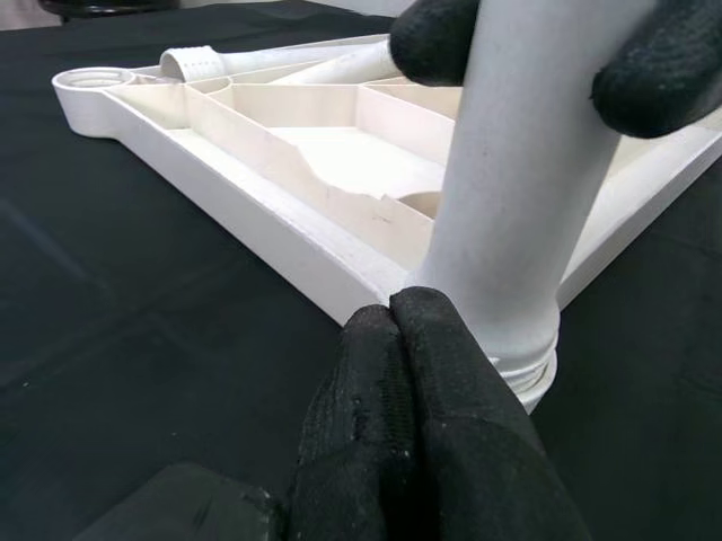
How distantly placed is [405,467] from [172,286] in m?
0.203

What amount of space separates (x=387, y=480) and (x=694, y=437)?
18.9 cm

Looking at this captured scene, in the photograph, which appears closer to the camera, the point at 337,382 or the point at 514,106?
the point at 337,382

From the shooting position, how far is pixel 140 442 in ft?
0.559

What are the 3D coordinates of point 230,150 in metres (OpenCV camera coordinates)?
(-0.094, -0.084, 0.318)

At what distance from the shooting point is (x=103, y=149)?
0.328 metres

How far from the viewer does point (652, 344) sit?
224mm

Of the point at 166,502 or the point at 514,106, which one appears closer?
the point at 166,502

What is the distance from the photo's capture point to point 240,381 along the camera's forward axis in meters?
0.193

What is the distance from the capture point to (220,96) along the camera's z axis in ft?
1.058

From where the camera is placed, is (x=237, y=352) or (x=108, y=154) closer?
(x=237, y=352)

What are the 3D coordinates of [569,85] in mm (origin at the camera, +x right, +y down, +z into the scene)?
(39, -37, 89)

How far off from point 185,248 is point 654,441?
0.777 feet

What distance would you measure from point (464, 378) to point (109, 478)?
0.492ft

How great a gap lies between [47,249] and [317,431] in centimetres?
25.2

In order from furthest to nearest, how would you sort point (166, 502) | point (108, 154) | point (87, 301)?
point (108, 154) → point (87, 301) → point (166, 502)

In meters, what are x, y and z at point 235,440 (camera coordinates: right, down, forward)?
(-0.049, 0.063, 0.172)

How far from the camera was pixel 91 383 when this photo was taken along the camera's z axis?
18.9 centimetres

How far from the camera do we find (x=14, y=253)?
246 mm

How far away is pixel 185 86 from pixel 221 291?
0.170m

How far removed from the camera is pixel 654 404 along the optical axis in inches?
7.77

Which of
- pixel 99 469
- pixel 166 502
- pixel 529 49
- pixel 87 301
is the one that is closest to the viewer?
pixel 166 502

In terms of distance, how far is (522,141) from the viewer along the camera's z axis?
0.329ft
